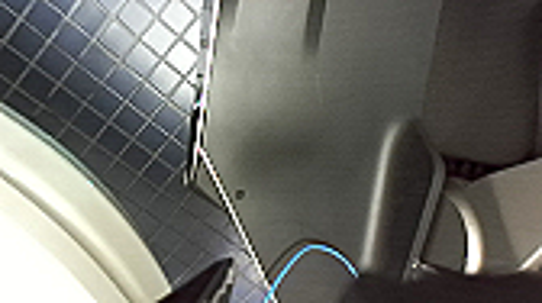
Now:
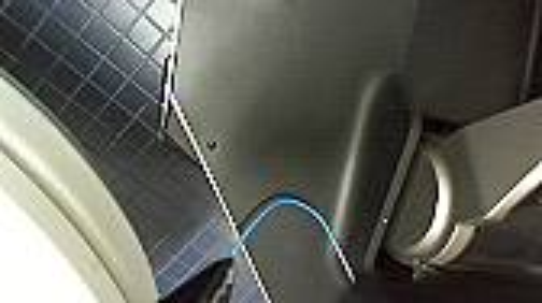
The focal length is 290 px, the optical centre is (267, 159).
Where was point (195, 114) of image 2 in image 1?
[223, 166]
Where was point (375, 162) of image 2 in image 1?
[400, 207]
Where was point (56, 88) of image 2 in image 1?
[81, 133]
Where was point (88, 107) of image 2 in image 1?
[111, 149]
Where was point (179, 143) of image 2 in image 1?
[207, 193]
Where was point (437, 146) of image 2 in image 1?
[462, 191]
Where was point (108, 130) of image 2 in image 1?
[128, 170]
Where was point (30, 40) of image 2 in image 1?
[58, 88]
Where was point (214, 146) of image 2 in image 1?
[242, 196]
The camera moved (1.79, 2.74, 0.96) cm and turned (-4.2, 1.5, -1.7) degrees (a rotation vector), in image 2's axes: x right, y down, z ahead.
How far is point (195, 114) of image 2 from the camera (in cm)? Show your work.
In image 1: (223, 166)
Lens distortion: small
Without the rotation = (223, 166) rotated by (4.2, -1.5, 1.7) degrees = (215, 143)
Parallax in y = 143 − 114 = 29 px
Pixels from centre = 143 − 159 = -16 px
Depth = (focal length × move down − pixels from centre × move ahead) ÷ parallax = (290 × 2.74 − (-16) × 0.96) ÷ 29 = (794.6 − (-15.36)) ÷ 29 = 809.96 ÷ 29 = 27.9 cm
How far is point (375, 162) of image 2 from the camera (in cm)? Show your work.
In image 1: (400, 207)
Lens distortion: small
Without the rotation = (400, 207) rotated by (4.2, -1.5, 1.7) degrees = (389, 189)
Parallax in y = 189 − 162 = 27 px
Pixels from centre = 189 − 159 = 30 px
Depth = (focal length × move down − pixels from centre × move ahead) ÷ parallax = (290 × 2.74 − 30 × 0.96) ÷ 27 = (794.6 − 28.8) ÷ 27 = 765.8 ÷ 27 = 28.4 cm
